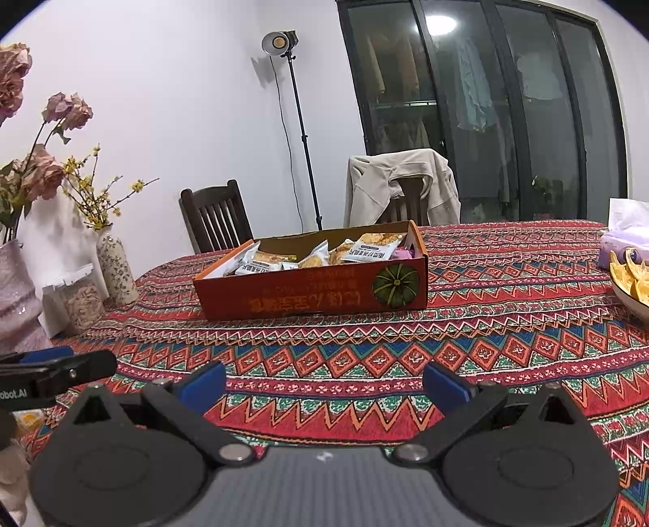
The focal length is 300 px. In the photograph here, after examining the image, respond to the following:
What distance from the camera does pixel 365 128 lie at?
6.095 feet

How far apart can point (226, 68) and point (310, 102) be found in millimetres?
648

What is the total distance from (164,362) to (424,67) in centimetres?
237.1

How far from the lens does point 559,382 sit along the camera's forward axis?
0.639 feet

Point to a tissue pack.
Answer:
[625,236]

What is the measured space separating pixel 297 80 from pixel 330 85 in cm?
22.0

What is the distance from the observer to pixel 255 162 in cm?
150.7

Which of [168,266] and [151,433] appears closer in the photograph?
[151,433]

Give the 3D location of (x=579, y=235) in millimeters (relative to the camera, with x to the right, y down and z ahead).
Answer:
(605, -136, 520)

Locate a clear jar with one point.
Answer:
[81,300]

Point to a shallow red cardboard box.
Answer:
[312,294]

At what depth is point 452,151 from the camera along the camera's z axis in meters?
1.786

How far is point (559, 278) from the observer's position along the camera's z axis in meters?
0.362

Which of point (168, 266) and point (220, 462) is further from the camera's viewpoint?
point (168, 266)

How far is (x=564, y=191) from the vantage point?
1.705m

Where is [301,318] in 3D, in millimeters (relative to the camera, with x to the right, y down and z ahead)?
(-33, 34, 404)

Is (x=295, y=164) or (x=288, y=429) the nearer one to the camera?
(x=288, y=429)

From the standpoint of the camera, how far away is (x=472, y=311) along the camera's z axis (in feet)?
1.097

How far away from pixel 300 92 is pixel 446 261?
1.761 metres

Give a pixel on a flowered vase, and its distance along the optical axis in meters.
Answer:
(118, 268), 0.565 meters

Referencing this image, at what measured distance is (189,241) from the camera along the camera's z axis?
1.023m
